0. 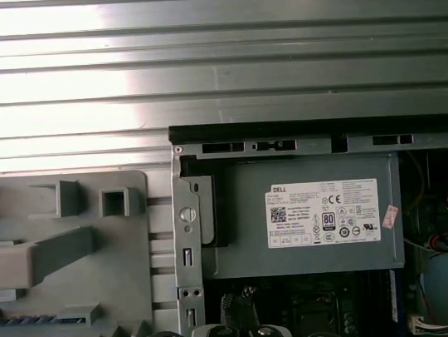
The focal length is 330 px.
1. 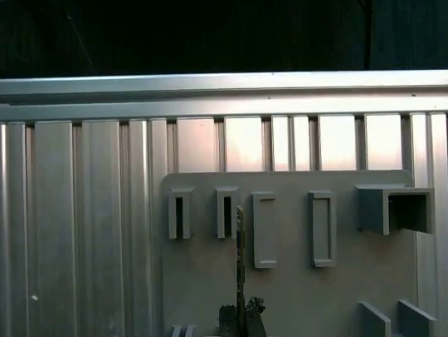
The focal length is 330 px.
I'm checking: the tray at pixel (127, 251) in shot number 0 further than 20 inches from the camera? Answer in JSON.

{"answer": false}

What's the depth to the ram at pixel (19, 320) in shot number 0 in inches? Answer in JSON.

{"answer_in": 13.7}

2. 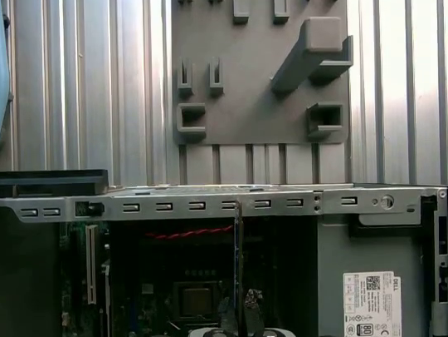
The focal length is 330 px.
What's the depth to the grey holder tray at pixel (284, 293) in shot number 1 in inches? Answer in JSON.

{"answer_in": 10.3}

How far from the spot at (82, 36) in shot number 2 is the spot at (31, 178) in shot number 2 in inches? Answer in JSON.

{"answer_in": 8.5}

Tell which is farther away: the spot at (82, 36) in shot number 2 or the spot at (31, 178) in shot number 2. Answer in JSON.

{"answer": "spot at (82, 36) in shot number 2"}

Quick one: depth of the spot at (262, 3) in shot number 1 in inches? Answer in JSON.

{"answer_in": 41.9}

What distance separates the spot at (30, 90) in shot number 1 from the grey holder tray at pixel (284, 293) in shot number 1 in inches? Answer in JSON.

{"answer_in": 10.4}

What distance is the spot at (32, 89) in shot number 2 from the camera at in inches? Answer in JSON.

{"answer_in": 15.0}

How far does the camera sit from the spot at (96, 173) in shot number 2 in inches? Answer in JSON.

{"answer_in": 10.0}

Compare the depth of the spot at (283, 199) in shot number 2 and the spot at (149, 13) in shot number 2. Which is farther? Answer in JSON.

{"answer": "spot at (149, 13) in shot number 2"}

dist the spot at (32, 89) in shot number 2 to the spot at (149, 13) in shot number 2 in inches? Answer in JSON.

{"answer_in": 6.5}

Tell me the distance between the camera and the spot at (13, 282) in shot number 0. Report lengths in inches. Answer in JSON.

{"answer_in": 8.8}

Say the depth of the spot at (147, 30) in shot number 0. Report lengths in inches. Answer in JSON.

{"answer_in": 15.3}

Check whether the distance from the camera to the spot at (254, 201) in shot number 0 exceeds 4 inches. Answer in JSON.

{"answer": true}

